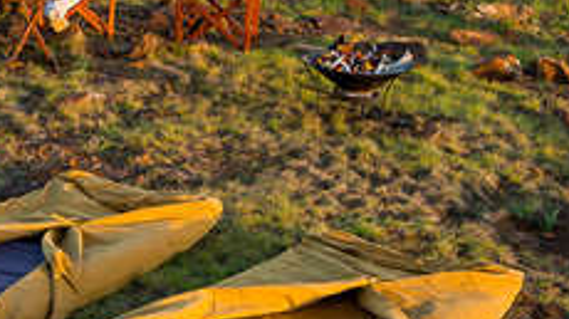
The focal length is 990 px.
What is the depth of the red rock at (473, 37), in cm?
793.8
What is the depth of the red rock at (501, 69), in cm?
688.7
